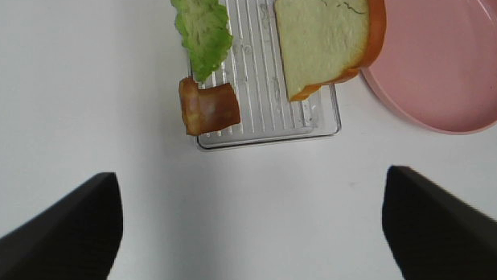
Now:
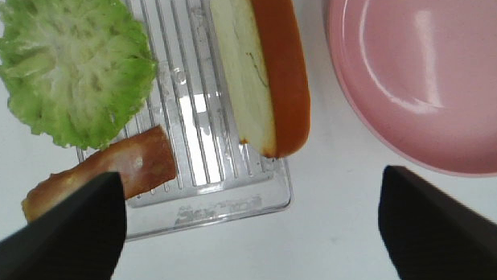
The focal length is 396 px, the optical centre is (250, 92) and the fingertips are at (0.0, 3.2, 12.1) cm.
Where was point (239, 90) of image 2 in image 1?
[310, 46]
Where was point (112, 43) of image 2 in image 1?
[208, 15]
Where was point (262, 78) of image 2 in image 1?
[358, 11]
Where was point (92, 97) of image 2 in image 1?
[196, 47]
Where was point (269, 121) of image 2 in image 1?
[362, 36]
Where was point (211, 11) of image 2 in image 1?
[276, 7]
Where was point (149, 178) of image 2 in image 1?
[220, 120]
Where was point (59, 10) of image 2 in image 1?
out of view
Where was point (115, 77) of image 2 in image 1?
[206, 39]
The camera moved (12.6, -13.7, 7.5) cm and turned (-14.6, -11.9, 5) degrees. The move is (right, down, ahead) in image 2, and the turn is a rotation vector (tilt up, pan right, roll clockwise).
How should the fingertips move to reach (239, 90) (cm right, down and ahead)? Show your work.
In image 1: (310, 46)
Lens distortion: small
Without the rotation = (310, 46) rotated by (14.6, 11.9, -5) degrees = (396, -78)
Shift in y = -78 - 90 = -168 px
Pixels from centre = -78 - 92 = -170 px
Depth = (focal length * move down - pixels from centre * move ahead) / shift = (396 * (-13.7) - (-170) * 7.5) / (-168) = (-5425.2 - (-1275)) / (-168) = -4150.2 / (-168) = 24.7 cm
Right of the camera = (x - centre x) * depth / focal length = (239 - 250) * 24.7 / 396 = -0.7 cm
Down from the camera = (y - centre y) * depth / focal length = (90 - 92) * 24.7 / 396 = -0.1 cm
Offset = (right, down, depth) - fingertips = (-0.7, -0.1, 24.7) - (0.0, 3.2, 12.1) = (-0.7, -3.3, 12.6) cm
Would the fingertips close on that exact spot? no
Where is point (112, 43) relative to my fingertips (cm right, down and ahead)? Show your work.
In image 1: (208, 15)
Lens distortion: small
Without the rotation = (208, 15) rotated by (14.6, 11.9, -5) degrees = (279, -97)
Shift in x = 279 - 112 = 167 px
Pixels from centre = 279 - 250 = 29 px
Depth = (focal length * move right - pixels from centre * move ahead) / shift = (396 * 12.6 - 29 * 7.5) / 167 = (4989.6 - 217.5) / 167 = 4772.1 / 167 = 28.6 cm
Right of the camera = (x - centre x) * depth / focal length = (112 - 250) * 28.6 / 396 = -10.0 cm
Down from the camera = (y - centre y) * depth / focal length = (43 - 92) * 28.6 / 396 = -3.5 cm
Offset = (right, down, depth) - fingertips = (-10.0, -3.5, 28.6) - (0.0, 3.2, 12.1) = (-10.0, -6.7, 16.5) cm
Would the fingertips close on that exact spot? no
